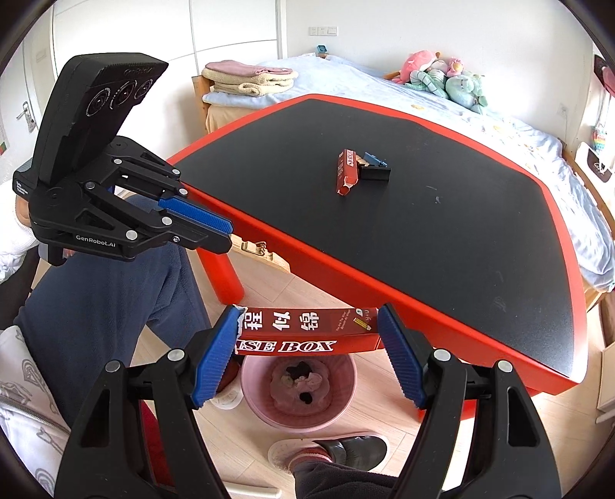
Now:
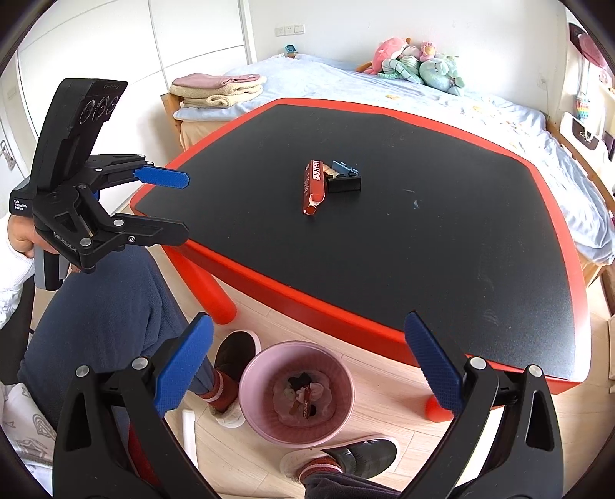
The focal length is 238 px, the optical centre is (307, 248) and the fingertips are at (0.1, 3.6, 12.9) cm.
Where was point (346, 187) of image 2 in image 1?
[376, 176]
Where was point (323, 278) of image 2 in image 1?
[353, 250]
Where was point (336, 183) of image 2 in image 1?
[367, 171]
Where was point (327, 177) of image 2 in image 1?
[359, 165]
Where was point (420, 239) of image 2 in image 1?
[440, 229]
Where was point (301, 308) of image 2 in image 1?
[331, 273]
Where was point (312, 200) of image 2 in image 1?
[346, 181]
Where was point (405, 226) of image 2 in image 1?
[427, 216]
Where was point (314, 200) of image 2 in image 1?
[348, 182]
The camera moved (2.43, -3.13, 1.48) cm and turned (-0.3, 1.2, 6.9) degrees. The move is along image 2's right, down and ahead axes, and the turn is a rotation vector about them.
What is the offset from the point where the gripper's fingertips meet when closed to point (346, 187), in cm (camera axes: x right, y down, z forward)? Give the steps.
Same point in image 1: (376, 176)
Lens distortion: too large to triangulate
Depth by eye: about 27.4 cm
Right of the camera: about 4.7 cm
Down from the camera: about -7.3 cm
From the fingertips = (right, down, depth) - fingertips = (4.7, -7.3, 27.4) - (0.1, 3.6, 12.9) = (4.6, -10.9, 14.5) cm
Between the fingers? no
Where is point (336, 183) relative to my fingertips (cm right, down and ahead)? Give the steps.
Same point in image 1: (367, 171)
Lens distortion: too large to triangulate
Depth by eye: about 26.8 cm
Right of the camera: about 3.4 cm
Down from the camera: about -7.6 cm
From the fingertips = (right, down, depth) - fingertips = (3.4, -7.6, 26.8) - (0.1, 3.6, 12.9) = (3.3, -11.2, 13.9) cm
Between the fingers? no
